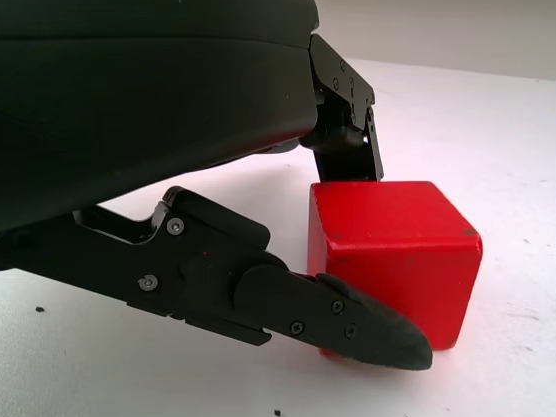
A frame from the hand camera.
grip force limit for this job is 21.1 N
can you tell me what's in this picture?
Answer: a black robot gripper has its fingers around a red block on a white surface.
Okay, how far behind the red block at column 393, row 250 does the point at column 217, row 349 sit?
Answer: By about 3.1 cm.
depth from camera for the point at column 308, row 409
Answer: About 11.4 cm.
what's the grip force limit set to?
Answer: 21.1 N
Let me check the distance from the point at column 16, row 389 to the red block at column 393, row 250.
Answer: Roughly 12.4 cm.
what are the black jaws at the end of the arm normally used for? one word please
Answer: gripping
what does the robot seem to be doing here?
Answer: grasping a red block
